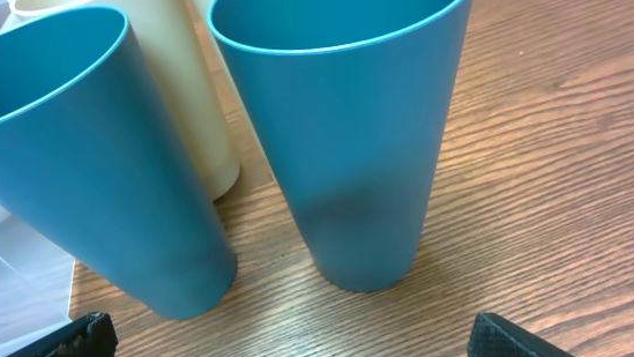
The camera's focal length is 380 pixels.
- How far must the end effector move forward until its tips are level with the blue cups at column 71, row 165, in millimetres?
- Approximately 54 millimetres.
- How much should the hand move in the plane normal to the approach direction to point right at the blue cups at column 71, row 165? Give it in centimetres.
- Left 7.8 centimetres; up 2.6 centimetres.
